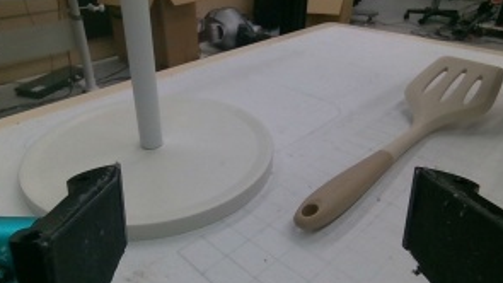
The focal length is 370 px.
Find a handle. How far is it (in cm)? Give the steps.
Location: (341, 190)
Edges: (334, 178), (354, 203)
Size in pixels = sqrt((354 - 334)^2 + (203 - 178)^2) = 32 px
Actual size: about 2.2 cm
Distance from the camera = focal length * actual size / size in pixels = 370 * 2.2 / 32 = 25.4 cm
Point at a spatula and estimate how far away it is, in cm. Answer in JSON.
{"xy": [450, 94], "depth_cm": 36.7}
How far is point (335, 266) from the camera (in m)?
0.22
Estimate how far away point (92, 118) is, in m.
0.37
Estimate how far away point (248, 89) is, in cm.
45.5
